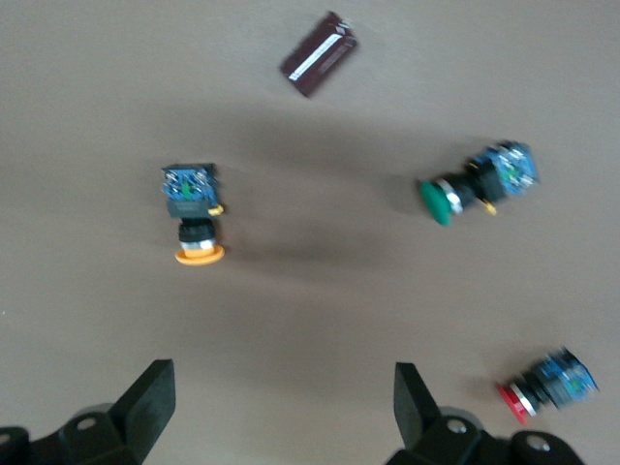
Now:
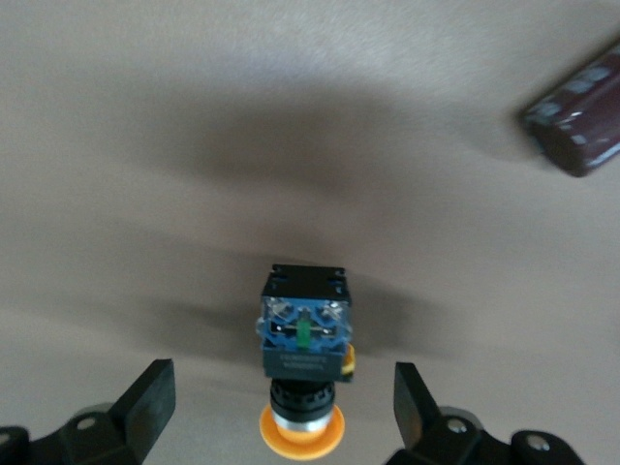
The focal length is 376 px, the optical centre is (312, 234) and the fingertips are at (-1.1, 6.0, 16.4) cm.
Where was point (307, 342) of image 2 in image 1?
[188, 195]
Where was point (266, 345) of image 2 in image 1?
[168, 198]
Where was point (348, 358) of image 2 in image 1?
[214, 206]
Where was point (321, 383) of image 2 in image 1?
[200, 219]
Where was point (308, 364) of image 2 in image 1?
[190, 207]
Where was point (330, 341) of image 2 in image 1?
[200, 194]
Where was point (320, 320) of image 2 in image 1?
[193, 182]
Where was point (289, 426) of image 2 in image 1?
[188, 247]
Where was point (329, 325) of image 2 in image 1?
[198, 185]
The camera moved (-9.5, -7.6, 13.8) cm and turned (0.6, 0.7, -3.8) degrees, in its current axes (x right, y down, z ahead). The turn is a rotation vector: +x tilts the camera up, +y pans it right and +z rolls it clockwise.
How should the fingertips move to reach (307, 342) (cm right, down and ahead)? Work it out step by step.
In image 1: (188, 195)
Lens distortion: small
With the camera's turn undone = (188, 195) rotated by (-0.6, -0.7, 3.8) degrees = (186, 191)
Shift in y = 191 - 342 = -151 px
Pixels from centre = 191 - 234 = -43 px
Depth = (focal length · move down - pixels from centre · move ahead) / shift = (376 · (-7.6) - (-43) · 13.8) / (-151) = (-2857.6 - (-593.4)) / (-151) = -2264.2 / (-151) = 15.0 cm
Right of the camera = (x - centre x) · depth / focal length = (307 - 312) · 15.0 / 376 = -0.2 cm
Down from the camera = (y - centre y) · depth / focal length = (342 - 234) · 15.0 / 376 = 4.3 cm
Offset = (right, down, depth) - fingertips = (-0.2, 4.3, 15.0) - (-1.1, 6.0, 16.4) = (0.9, -1.7, -1.4) cm
Between the fingers? maybe
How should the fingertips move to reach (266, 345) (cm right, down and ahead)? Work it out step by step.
In image 1: (168, 198)
Lens distortion: small
With the camera's turn undone = (168, 198) rotated by (-0.6, -0.7, 3.8) degrees = (165, 192)
Shift in y = 192 - 345 = -153 px
Pixels from centre = 192 - 234 = -42 px
Depth = (focal length · move down - pixels from centre · move ahead) / shift = (376 · (-7.6) - (-42) · 13.8) / (-153) = (-2857.6 - (-579.6)) / (-153) = -2278 / (-153) = 14.9 cm
Right of the camera = (x - centre x) · depth / focal length = (266 - 312) · 14.9 / 376 = -1.8 cm
Down from the camera = (y - centre y) · depth / focal length = (345 - 234) · 14.9 / 376 = 4.4 cm
Offset = (right, down, depth) - fingertips = (-1.8, 4.4, 14.9) - (-1.1, 6.0, 16.4) = (-0.7, -1.6, -1.5) cm
Between the fingers? maybe
